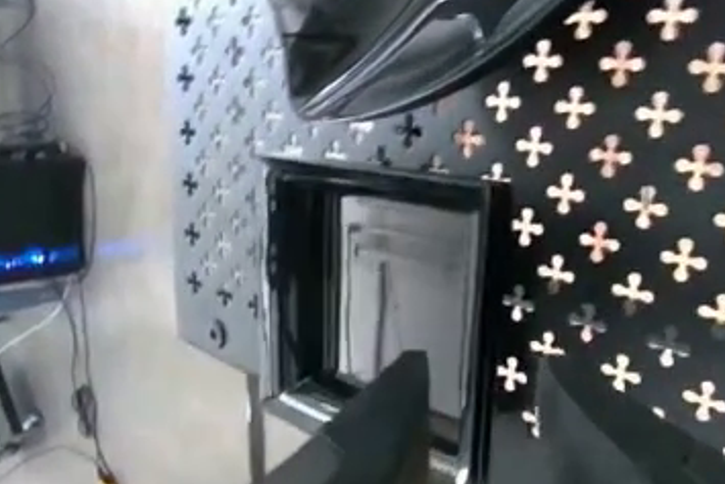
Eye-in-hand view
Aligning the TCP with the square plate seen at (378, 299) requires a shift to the left.
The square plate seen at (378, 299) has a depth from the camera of 16 centimeters.
